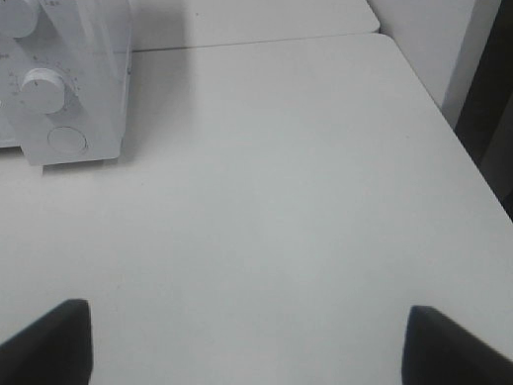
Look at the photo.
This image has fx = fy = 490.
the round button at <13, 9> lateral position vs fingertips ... 17.4 cm to the left.
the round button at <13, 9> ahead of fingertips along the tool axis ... 30.8 cm.
